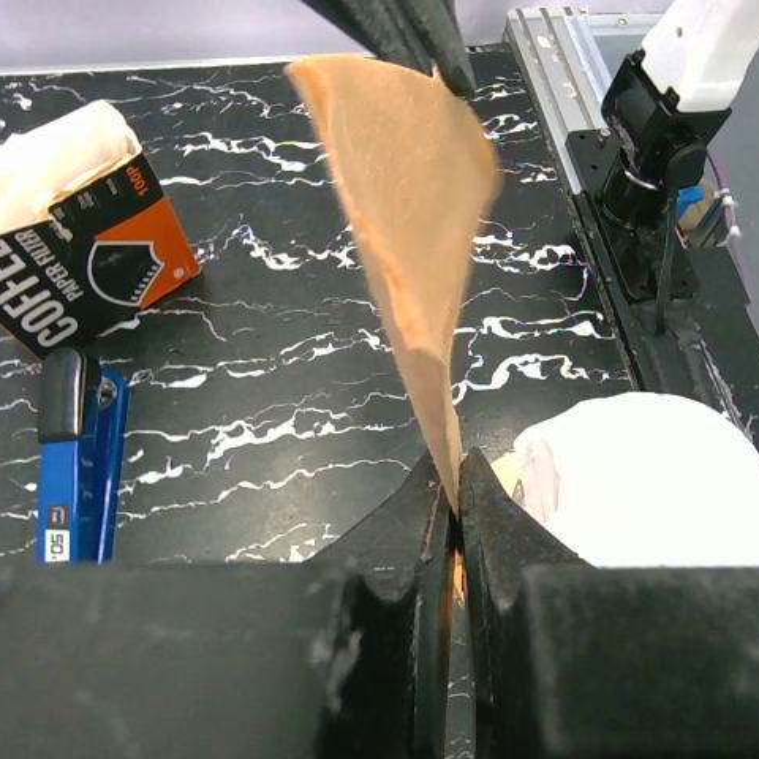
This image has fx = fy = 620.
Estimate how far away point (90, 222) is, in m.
0.389
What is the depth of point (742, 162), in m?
0.635
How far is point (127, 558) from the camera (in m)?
0.402
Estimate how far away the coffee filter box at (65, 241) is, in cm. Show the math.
Physical span ≈ 13.7 cm
Edge pixels: (12, 136), (109, 326)
Span in the image = sqrt((109 - 12)^2 + (326 - 136)^2) = 213 px
Distance = focal length * physical span / span in the image = 620 * 13.7 / 213 = 39.9 cm
